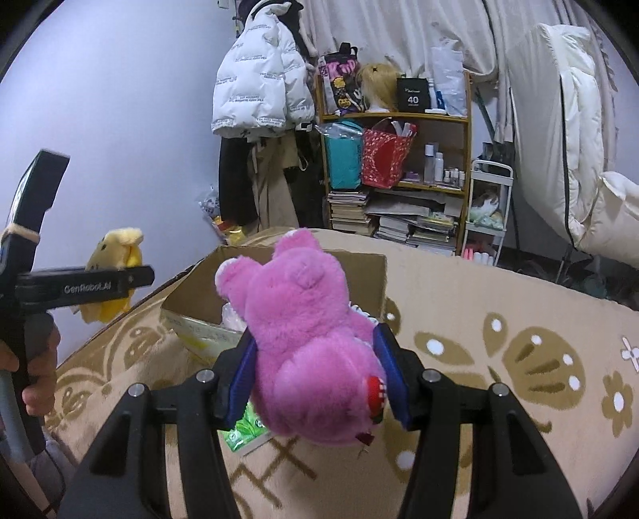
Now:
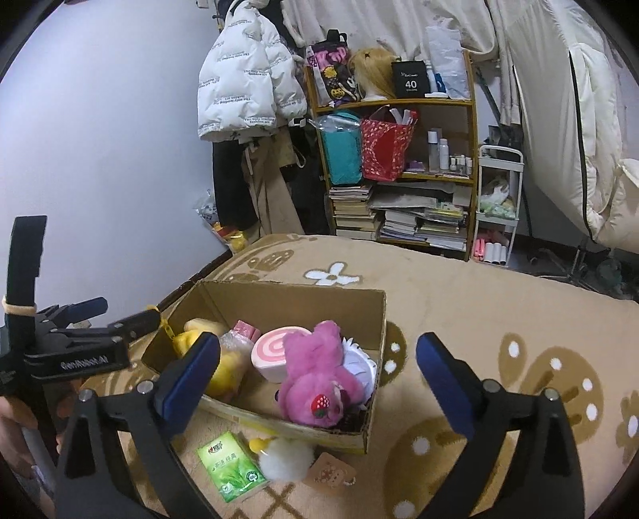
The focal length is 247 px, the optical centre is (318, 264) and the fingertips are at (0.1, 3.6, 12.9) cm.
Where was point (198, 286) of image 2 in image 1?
[217, 252]
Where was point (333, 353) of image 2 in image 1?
[338, 288]
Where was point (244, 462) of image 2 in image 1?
[253, 410]
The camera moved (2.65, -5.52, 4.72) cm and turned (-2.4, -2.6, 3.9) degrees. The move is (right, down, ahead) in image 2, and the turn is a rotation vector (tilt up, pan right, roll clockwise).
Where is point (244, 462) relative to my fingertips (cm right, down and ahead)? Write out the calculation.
In image 1: (253, 410)
Lens distortion: too large to triangulate
Depth by eye ≈ 18.3 cm
Right of the camera ≈ -7.6 cm
Down from the camera ≈ 20.2 cm
From the fingertips = (right, down, depth) - fingertips = (-7.6, 20.2, 18.3) - (0.1, 3.6, 12.9) = (-7.7, 16.6, 5.4) cm
Is that point where the fingertips would close? no
